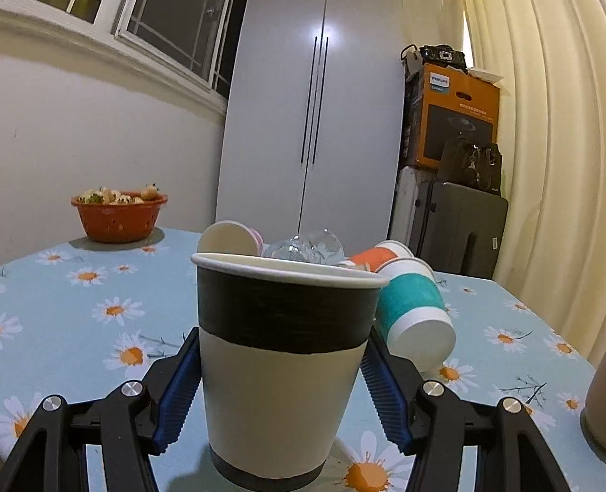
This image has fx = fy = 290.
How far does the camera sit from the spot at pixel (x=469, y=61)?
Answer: approx. 135 cm
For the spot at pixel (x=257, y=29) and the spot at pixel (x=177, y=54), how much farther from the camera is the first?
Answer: approx. 40 cm
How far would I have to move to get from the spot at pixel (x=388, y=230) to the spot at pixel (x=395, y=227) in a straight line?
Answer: approx. 5 cm
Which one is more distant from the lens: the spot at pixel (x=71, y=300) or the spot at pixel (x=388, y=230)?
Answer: the spot at pixel (x=388, y=230)
